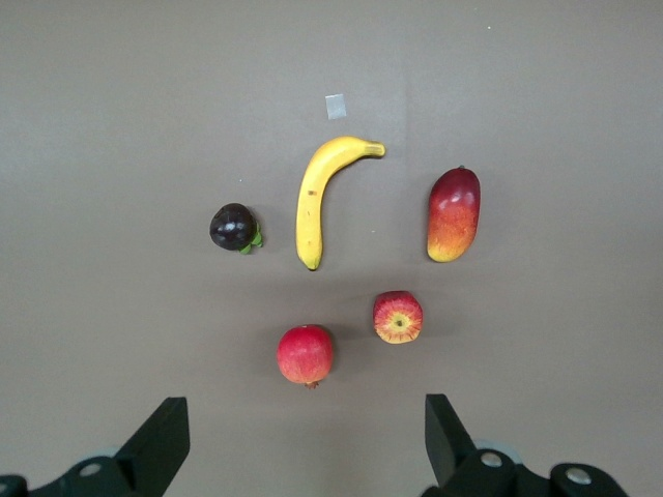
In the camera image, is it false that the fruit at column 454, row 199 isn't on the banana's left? No.
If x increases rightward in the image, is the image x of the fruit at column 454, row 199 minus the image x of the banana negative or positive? Positive.
